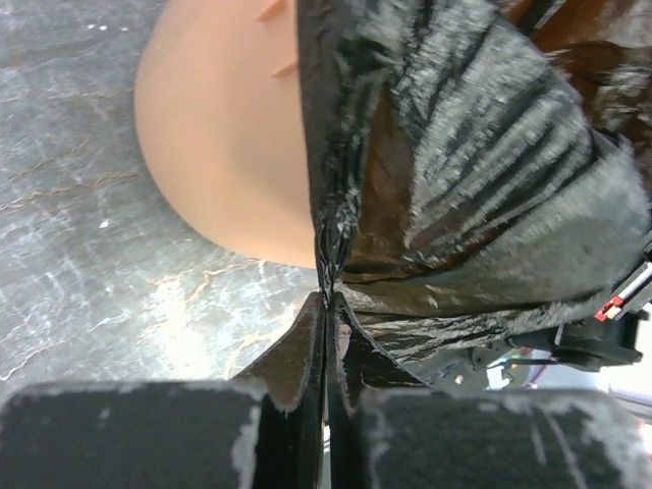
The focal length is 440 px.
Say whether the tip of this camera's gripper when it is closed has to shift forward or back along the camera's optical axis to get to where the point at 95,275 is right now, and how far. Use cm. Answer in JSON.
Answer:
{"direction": "forward", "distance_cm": 14.4}

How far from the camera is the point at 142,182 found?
311mm

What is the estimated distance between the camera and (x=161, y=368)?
31.8cm

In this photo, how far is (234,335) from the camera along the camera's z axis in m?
0.35

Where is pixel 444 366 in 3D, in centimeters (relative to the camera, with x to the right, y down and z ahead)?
(13.6, 13.9, 50.0)

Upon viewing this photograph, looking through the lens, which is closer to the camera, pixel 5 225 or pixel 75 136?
pixel 5 225

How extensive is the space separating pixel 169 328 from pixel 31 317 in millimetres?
86

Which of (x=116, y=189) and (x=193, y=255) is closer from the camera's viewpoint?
(x=116, y=189)

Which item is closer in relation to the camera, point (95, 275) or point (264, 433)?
point (264, 433)

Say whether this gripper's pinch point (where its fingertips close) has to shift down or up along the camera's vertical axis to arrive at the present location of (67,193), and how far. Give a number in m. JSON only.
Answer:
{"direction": "up", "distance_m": 0.052}

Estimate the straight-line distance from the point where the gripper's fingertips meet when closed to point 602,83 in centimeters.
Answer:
19.8

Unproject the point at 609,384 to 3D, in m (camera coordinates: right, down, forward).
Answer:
(0.524, 0.259, 0.797)

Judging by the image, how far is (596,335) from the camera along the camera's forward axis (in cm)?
46.8

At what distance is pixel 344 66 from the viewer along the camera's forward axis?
3.98 inches

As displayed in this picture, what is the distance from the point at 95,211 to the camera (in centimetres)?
29.2

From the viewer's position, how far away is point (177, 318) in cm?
32.5

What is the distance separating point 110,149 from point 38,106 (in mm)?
46

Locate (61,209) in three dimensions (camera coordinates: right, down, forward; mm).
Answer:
(-169, -22, 281)

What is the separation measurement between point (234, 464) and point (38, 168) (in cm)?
30.4

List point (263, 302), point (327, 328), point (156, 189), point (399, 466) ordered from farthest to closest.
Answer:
point (263, 302), point (156, 189), point (327, 328), point (399, 466)

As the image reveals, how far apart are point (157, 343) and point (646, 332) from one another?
0.50m

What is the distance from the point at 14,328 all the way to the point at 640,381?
2.978ft

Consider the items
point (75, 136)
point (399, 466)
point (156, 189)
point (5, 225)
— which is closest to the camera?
point (399, 466)

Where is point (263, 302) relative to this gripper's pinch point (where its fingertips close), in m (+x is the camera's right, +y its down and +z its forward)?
(-0.052, 0.029, 0.219)

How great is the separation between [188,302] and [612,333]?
43.6cm

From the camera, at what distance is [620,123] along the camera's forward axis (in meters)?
0.23

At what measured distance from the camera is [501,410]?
0.03m
